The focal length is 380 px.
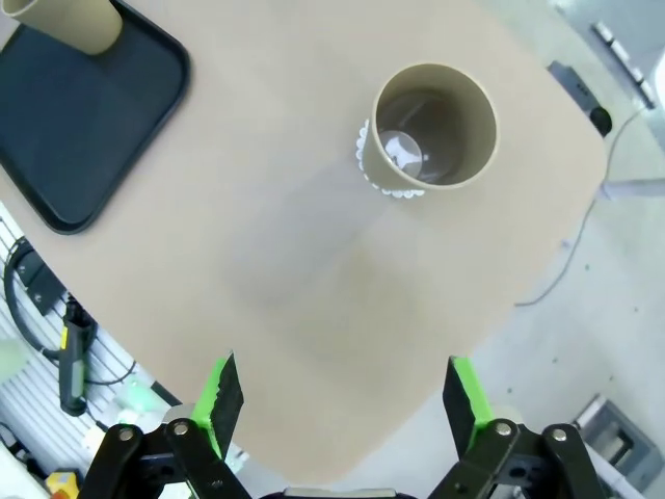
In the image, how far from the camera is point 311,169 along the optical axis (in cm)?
38.0

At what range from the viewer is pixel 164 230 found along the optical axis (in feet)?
1.254

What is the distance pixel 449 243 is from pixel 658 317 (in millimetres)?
1899

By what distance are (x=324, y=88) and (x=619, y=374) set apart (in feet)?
6.396

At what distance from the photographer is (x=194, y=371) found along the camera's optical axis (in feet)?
1.319

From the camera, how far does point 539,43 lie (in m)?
1.217

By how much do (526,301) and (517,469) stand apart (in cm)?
148.7

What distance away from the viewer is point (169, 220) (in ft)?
1.251

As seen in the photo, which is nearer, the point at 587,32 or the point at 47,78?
the point at 47,78

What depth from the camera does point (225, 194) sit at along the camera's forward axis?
38.0 cm

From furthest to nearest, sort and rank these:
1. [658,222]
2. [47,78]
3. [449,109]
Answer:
[658,222], [47,78], [449,109]

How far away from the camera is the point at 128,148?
14.45 inches

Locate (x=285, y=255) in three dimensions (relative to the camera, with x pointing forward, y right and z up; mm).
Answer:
(390, -51, 8)

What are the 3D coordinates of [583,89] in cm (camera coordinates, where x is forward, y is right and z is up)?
(82.1, 70.5, 49.0)

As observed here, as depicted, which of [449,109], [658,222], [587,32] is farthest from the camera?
[658,222]

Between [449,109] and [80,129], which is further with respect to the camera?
[80,129]

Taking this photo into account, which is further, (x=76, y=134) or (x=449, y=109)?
(x=76, y=134)

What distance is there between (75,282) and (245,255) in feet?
0.738

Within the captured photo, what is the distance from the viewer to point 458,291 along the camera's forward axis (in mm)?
401

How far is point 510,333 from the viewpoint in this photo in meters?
1.391

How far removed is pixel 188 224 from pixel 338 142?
7.09 inches

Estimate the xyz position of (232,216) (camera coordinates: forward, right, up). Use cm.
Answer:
(38.3, -10.7, 4.8)

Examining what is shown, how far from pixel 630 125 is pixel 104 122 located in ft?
6.324
